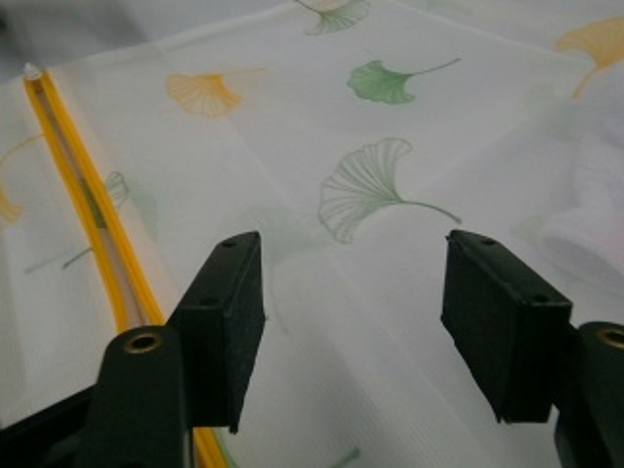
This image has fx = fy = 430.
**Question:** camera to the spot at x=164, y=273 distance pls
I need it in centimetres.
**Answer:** 17.0 centimetres

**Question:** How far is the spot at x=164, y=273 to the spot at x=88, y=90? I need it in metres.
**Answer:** 0.151 metres

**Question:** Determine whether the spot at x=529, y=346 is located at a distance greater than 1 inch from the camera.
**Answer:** yes

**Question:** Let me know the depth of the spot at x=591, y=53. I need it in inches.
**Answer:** 8.4 inches

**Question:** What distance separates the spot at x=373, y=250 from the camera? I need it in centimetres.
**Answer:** 17.4 centimetres

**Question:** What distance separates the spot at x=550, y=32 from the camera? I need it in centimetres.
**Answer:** 23.7 centimetres

